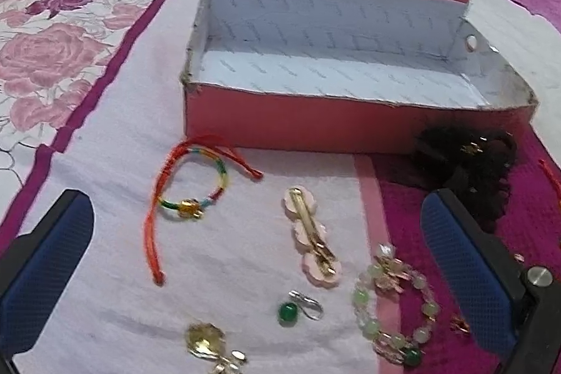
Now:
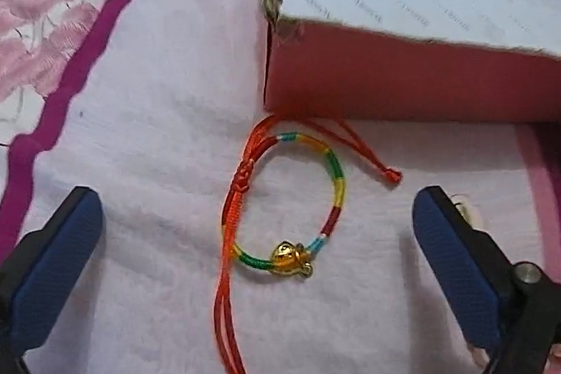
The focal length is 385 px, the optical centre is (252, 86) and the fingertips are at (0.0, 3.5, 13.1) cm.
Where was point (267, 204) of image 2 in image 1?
[181, 184]
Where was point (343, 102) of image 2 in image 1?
[232, 134]
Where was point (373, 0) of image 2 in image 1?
[265, 83]
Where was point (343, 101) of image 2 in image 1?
[232, 134]
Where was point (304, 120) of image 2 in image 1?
[207, 145]
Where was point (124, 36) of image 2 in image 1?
[106, 100]
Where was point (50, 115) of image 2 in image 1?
[61, 138]
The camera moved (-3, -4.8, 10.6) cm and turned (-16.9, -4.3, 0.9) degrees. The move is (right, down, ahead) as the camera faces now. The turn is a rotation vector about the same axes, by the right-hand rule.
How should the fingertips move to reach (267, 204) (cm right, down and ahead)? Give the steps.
In image 1: (181, 184)
Lens distortion: small
Corrected for the turn = (181, 184) rotated by (16.9, 4.3, -0.9) degrees = (213, 69)
Disparity in y = 69 - 204 = -135 px
Pixels from centre = 69 - 86 = -17 px
Depth = (focal length * move down - pixels from centre * move ahead) / disparity = (385 * (-4.8) - (-17) * 10.6) / (-135) = (-1848 - (-180.2)) / (-135) = -1667.8 / (-135) = 12.4 cm
Right of the camera = (x - centre x) * depth / focal length = (267 - 252) * 12.4 / 385 = 0.5 cm
Down from the camera = (y - centre y) * depth / focal length = (204 - 86) * 12.4 / 385 = 3.8 cm
Offset = (right, down, depth) - fingertips = (0.5, 3.8, 12.4) - (0.0, 3.5, 13.1) = (0.5, 0.3, -0.7) cm
Between the fingers? yes
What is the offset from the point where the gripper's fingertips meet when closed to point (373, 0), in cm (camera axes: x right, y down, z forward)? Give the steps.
In image 1: (265, 83)
Lens distortion: too large to triangulate
Estimated depth: about 19.2 cm
Right of the camera: about 6.4 cm
Down from the camera: about -4.6 cm
Offset = (right, down, depth) - fingertips = (6.4, -4.6, 19.2) - (0.0, 3.5, 13.1) = (6.4, -8.1, 6.1) cm
Between the fingers? no
